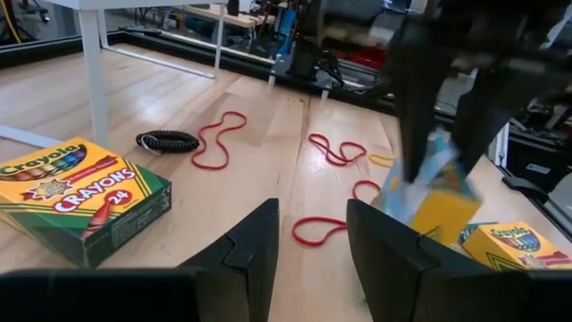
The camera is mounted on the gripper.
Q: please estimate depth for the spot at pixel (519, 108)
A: 15.7 cm
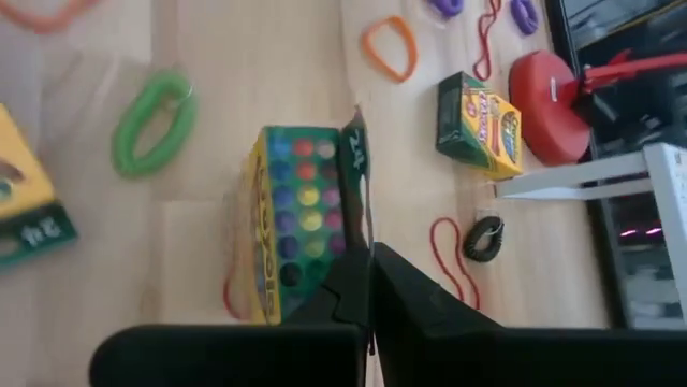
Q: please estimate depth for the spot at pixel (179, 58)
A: 20.7 cm
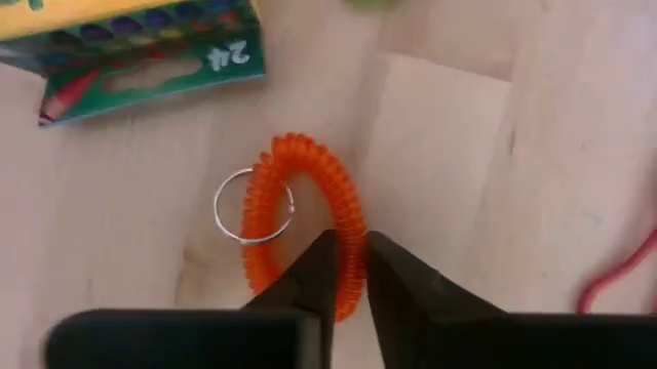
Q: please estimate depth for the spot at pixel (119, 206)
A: 10.8 cm
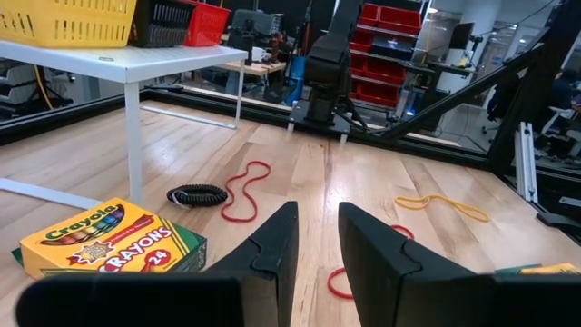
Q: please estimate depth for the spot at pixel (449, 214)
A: 38.7 cm
